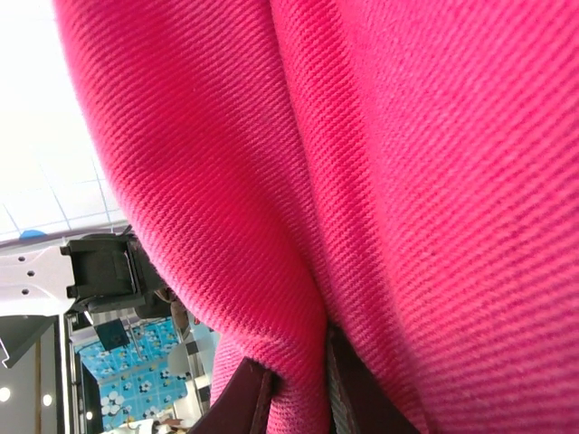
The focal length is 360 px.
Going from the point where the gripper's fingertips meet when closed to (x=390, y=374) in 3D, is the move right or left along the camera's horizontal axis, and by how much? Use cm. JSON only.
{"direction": "right", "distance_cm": 2.1}

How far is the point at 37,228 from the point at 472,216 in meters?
0.845

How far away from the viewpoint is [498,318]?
6.7 cm

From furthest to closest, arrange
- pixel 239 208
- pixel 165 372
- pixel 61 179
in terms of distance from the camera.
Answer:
pixel 165 372 → pixel 61 179 → pixel 239 208

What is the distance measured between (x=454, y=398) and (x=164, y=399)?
4.068 m

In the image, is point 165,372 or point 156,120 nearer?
point 156,120

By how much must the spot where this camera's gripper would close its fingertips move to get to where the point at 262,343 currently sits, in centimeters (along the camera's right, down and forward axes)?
(-0.9, -0.7, -1.6)

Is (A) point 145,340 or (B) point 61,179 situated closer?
(B) point 61,179

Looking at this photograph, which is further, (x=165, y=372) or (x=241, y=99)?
(x=165, y=372)

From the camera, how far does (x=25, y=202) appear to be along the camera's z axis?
2.169ft

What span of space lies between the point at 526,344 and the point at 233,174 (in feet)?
0.225

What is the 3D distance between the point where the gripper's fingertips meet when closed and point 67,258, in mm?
372

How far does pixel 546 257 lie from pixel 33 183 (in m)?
0.781

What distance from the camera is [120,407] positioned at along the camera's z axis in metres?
3.359

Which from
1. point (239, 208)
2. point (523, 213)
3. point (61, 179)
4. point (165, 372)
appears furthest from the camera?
point (165, 372)

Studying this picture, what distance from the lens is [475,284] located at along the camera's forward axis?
6.8 centimetres

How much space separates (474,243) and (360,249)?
26 mm

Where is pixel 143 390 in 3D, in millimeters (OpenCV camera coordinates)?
(-1479, 1696, 3474)

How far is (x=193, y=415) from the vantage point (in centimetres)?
101.5

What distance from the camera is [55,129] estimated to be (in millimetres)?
592

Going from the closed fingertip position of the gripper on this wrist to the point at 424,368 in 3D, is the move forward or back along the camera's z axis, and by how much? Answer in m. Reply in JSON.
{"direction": "back", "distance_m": 0.018}

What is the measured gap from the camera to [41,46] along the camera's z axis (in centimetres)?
50.1

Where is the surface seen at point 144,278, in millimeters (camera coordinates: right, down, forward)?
(-182, 73, 432)

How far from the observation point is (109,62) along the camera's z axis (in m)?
0.071

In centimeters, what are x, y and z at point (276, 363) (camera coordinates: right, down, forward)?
(-0.4, 3.3, 8.0)

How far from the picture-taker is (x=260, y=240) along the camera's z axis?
83mm

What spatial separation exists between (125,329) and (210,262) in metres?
4.046
